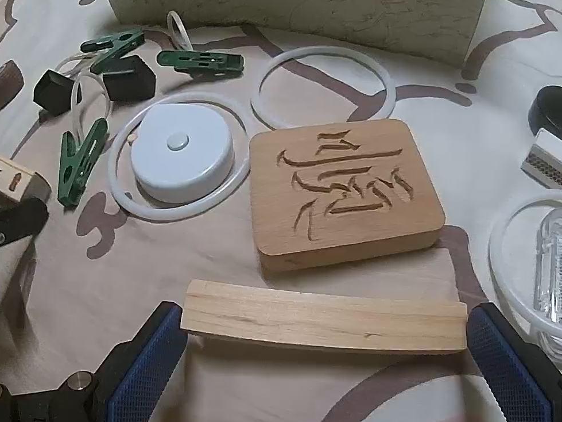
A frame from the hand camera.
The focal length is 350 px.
- Do you know how wide the carved wooden coaster @ (x=336, y=191) is? No need to be exact.
- 7 cm
- What is the distance between the carved wooden coaster @ (x=336, y=191) and the wooden strip @ (x=247, y=313), measured point to point? No need to be exact.
- 6 cm
